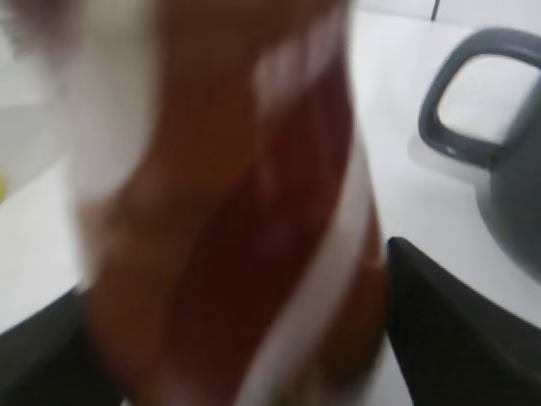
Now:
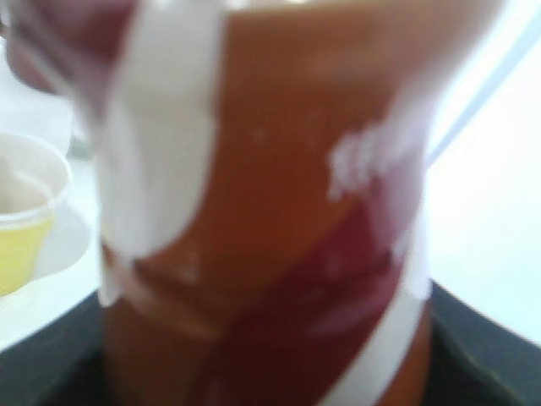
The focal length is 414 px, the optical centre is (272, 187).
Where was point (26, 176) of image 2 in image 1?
out of view
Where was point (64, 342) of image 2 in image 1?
on the gripper
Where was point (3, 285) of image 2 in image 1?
out of view
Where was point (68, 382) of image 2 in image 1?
on the gripper
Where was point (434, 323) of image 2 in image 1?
on the gripper
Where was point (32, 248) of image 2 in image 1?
out of view
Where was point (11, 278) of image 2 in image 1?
out of view
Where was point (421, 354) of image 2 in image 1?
on the gripper
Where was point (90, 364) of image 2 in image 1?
on the gripper
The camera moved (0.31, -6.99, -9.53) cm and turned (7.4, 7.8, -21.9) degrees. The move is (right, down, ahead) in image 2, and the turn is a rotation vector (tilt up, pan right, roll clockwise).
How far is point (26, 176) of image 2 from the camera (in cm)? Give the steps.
Match in image 1: out of view, so can't triangulate
Estimated depth ≈ 24.1 cm
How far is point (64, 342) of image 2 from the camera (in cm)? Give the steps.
Match in image 1: it moves with the camera, so can't triangulate
Estimated depth ≈ 7.3 cm
